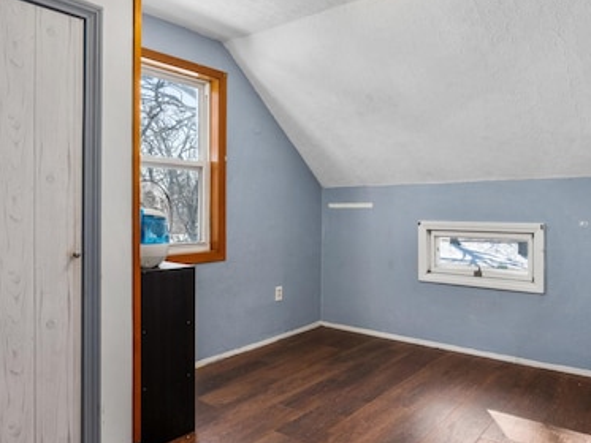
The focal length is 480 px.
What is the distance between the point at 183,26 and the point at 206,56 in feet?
0.82

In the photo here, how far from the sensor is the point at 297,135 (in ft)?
12.7

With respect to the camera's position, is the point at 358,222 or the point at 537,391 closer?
the point at 537,391

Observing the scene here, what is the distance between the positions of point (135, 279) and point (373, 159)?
2183mm

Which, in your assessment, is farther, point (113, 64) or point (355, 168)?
point (355, 168)

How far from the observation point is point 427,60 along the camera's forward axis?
2.79 metres

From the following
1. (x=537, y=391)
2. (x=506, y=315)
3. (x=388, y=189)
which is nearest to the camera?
(x=537, y=391)

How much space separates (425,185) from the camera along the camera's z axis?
3.70 meters

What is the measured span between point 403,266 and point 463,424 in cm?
159

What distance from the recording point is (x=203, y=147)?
343 centimetres

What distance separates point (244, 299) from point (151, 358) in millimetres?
1445

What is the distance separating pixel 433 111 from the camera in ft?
10.2

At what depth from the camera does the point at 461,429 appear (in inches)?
90.6

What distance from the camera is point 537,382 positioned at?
113 inches

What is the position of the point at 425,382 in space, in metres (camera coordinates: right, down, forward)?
(0.80, 0.98, 2.93)

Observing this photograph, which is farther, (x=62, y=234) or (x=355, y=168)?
(x=355, y=168)

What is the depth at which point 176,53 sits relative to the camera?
3.14m

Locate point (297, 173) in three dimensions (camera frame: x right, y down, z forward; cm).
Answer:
(2, -41, 404)

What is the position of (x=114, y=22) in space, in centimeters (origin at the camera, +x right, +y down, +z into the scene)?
(-74, -82, 202)

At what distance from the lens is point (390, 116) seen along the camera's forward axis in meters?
3.28

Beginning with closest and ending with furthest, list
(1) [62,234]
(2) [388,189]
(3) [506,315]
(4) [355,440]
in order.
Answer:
(1) [62,234] < (4) [355,440] < (3) [506,315] < (2) [388,189]

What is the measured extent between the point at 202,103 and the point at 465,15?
1830mm

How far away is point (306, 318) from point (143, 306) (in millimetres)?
2169
